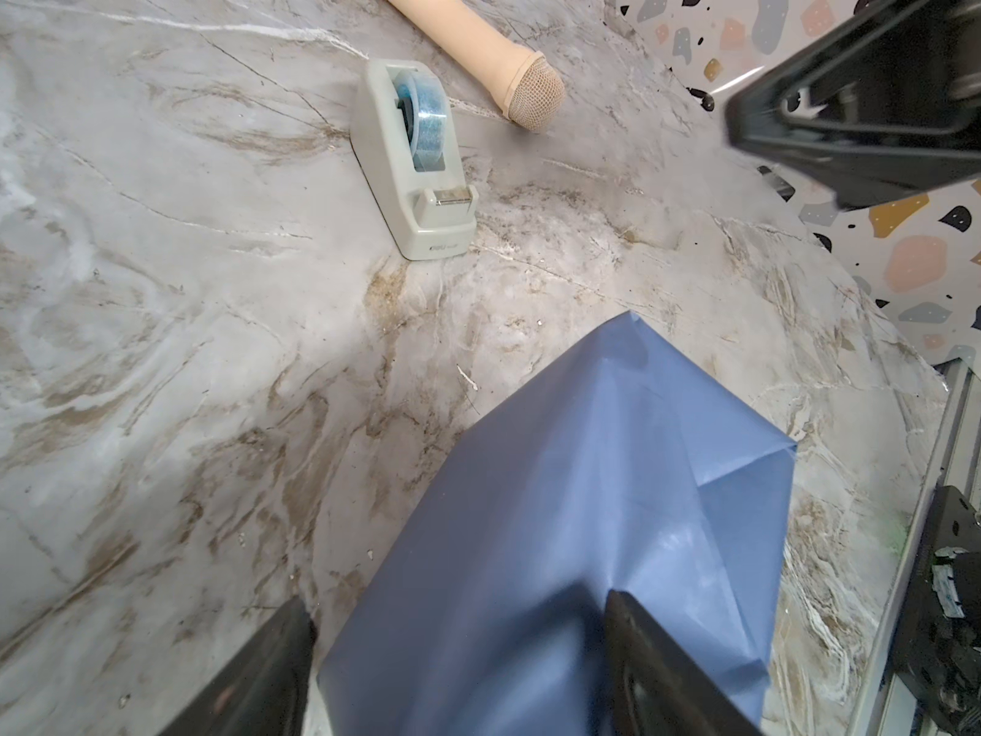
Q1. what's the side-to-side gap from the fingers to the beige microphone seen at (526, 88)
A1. 5.9 cm to the right

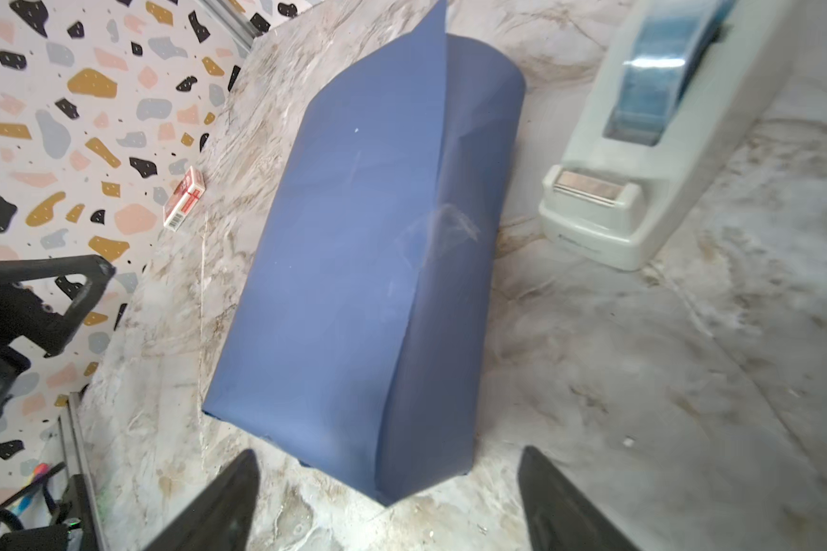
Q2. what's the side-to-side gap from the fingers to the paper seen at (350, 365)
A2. 1.4 cm to the left

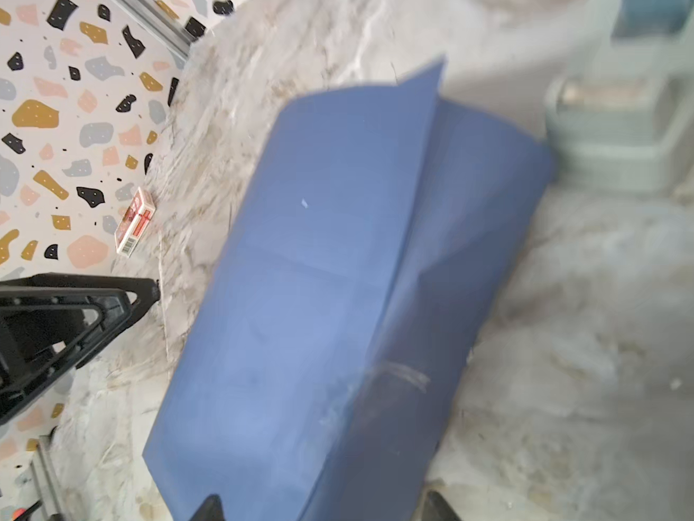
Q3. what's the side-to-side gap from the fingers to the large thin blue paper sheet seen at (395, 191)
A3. 2.9 cm to the right

